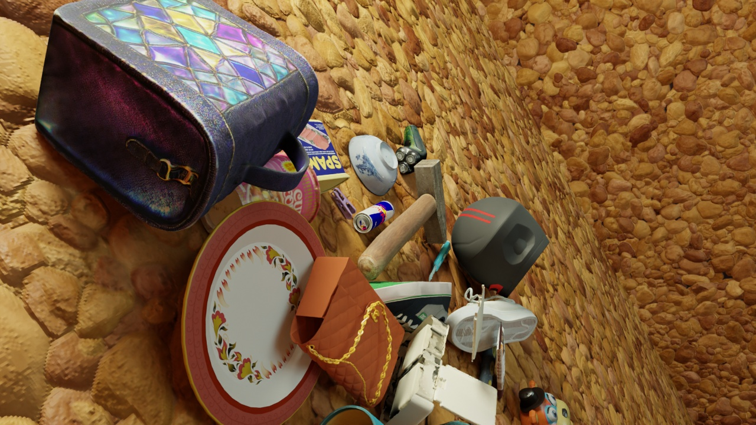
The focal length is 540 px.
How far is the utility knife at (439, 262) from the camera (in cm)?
101.4
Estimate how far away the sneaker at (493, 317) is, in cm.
99.9
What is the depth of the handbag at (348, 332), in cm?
62.9
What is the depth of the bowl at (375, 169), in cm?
94.1
